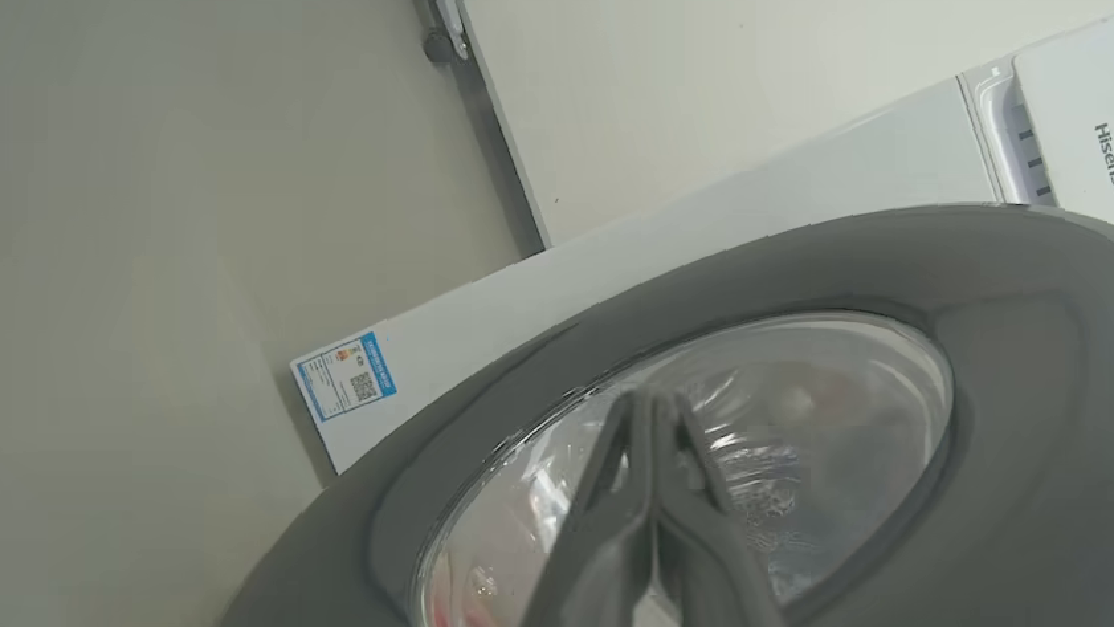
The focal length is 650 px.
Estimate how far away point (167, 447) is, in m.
0.509
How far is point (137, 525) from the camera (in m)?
0.475
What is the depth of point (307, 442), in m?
0.641
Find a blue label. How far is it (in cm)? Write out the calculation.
Position in the image: (349, 377)
Edge pixels: (332, 347), (356, 407)
Size in pixels = √((356 - 332)² + (407 - 347)²) = 65 px
Actual size ≈ 6.4 cm
Depth = focal length · actual size / size in pixels = 650 · 6.4 / 65 = 64.0 cm
